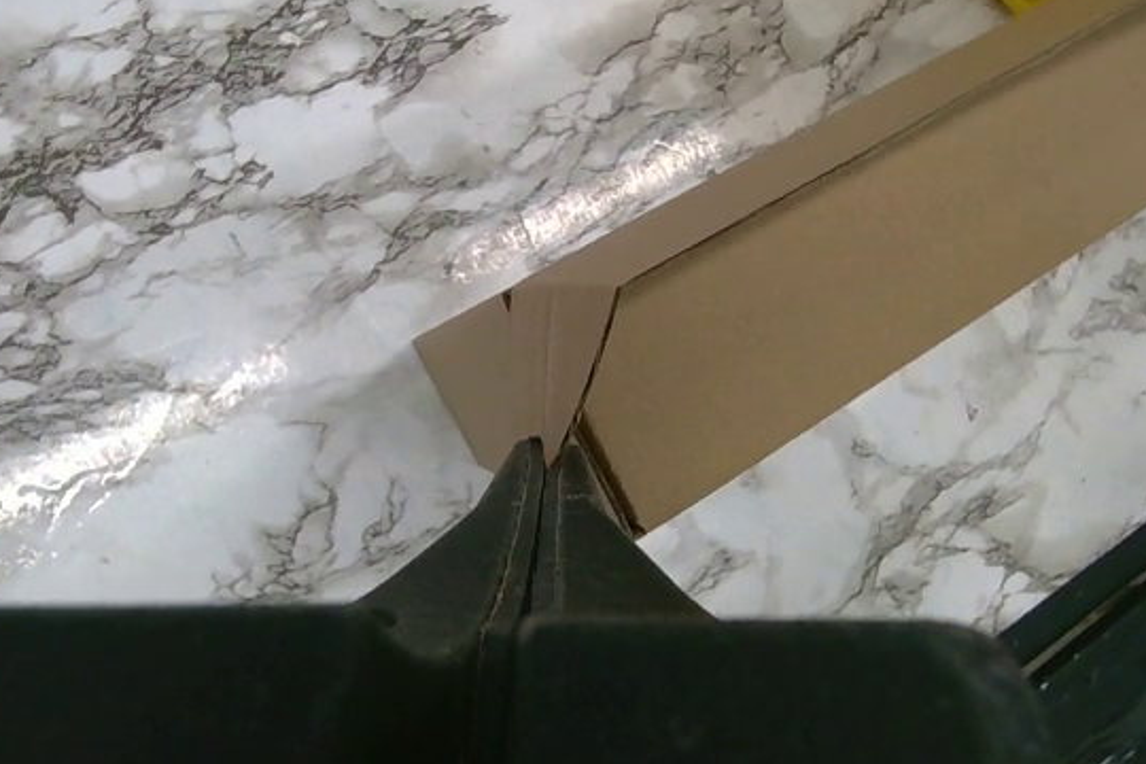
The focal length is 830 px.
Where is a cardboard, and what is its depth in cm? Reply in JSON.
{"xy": [703, 334], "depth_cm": 18.9}
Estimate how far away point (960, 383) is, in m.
0.426
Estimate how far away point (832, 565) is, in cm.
39.9
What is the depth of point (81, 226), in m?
0.312
